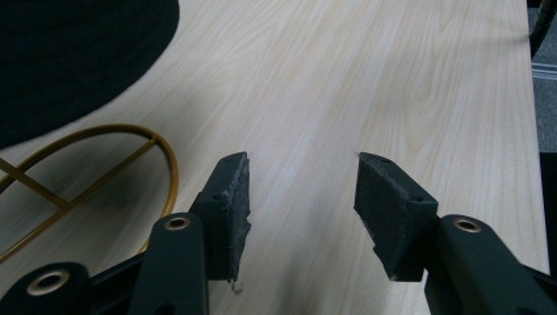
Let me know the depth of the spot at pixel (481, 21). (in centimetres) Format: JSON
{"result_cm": 26.6}

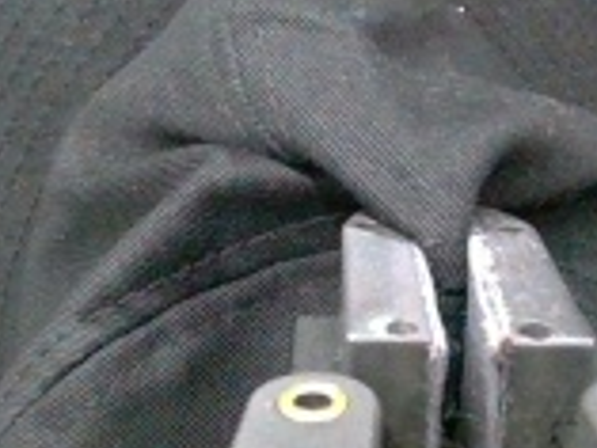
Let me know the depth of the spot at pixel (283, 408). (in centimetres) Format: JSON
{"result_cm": 7.3}

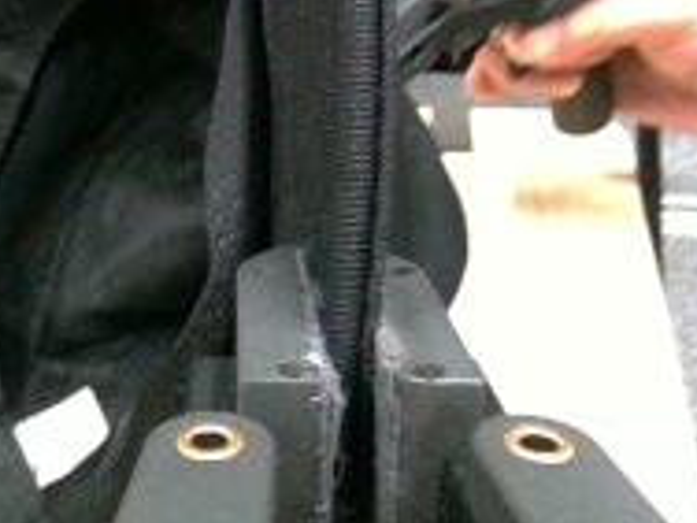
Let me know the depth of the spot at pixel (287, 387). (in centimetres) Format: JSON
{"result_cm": 7.6}

